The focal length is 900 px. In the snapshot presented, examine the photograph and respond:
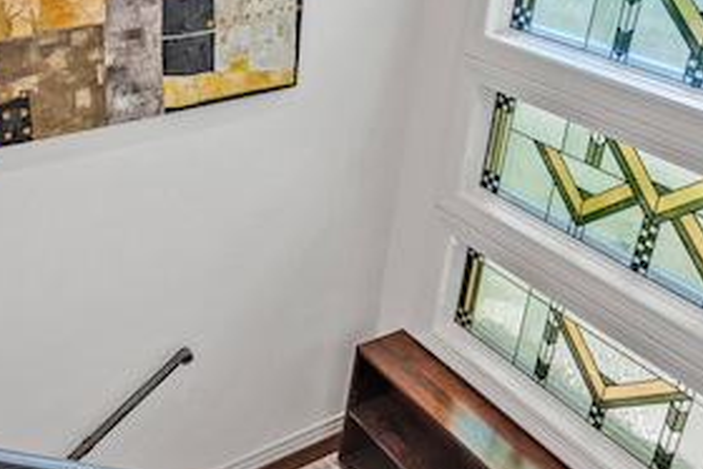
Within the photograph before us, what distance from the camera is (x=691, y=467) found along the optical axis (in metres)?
2.96

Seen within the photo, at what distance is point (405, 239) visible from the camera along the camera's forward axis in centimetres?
382

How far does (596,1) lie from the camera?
300 centimetres

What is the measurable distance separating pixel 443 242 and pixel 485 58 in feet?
2.50

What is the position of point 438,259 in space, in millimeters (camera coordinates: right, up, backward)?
(352, -109, -3694)

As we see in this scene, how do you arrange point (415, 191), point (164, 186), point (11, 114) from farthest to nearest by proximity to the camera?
point (415, 191) > point (164, 186) > point (11, 114)

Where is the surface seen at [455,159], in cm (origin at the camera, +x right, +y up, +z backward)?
(40, 28, -349)

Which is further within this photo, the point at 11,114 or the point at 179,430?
the point at 179,430

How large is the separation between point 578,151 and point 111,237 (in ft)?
5.25

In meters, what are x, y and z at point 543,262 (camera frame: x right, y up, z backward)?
(0.68, -0.10, -3.21)

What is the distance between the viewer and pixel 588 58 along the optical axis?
9.89ft

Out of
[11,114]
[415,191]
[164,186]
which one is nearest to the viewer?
[11,114]

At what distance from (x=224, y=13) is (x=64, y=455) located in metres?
1.64

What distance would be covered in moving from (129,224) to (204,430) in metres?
1.08

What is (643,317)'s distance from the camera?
2899 mm

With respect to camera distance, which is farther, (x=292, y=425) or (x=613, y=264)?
(x=292, y=425)

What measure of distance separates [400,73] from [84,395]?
1696 millimetres

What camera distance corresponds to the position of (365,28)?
11.0ft

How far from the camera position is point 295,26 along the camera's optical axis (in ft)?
10.2

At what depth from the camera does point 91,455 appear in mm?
3229

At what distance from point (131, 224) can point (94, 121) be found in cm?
40

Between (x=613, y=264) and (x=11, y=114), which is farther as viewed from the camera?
(x=613, y=264)

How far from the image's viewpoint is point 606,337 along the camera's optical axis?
314 cm
